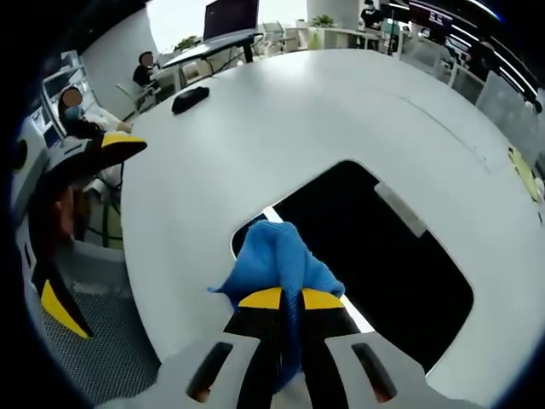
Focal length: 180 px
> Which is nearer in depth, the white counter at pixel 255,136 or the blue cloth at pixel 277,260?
blue cloth
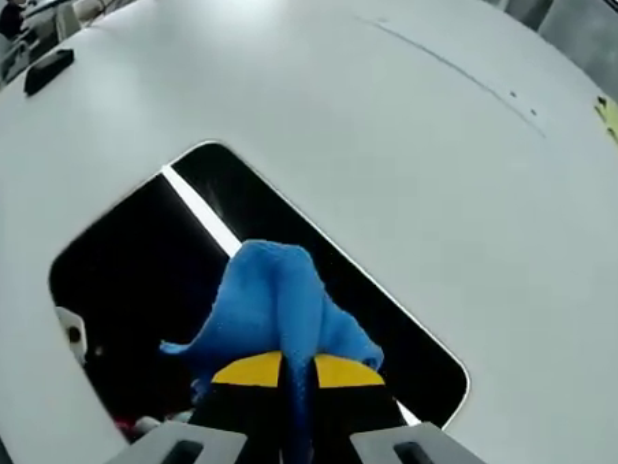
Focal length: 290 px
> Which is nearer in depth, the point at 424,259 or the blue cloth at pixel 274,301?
blue cloth at pixel 274,301
